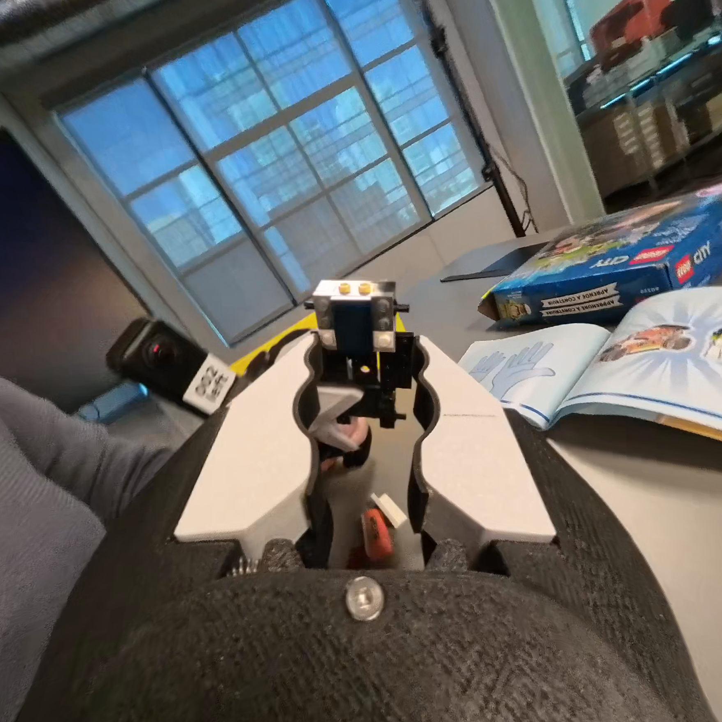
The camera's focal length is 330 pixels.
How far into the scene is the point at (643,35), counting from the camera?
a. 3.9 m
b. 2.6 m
b
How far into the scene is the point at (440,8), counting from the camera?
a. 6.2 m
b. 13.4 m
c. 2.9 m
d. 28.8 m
c
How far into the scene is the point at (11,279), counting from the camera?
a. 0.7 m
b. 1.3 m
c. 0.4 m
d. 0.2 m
b
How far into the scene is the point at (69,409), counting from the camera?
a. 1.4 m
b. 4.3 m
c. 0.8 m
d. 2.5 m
a
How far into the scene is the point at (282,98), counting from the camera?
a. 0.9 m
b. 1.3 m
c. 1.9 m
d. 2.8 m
d
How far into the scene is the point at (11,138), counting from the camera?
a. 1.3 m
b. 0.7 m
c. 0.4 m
a
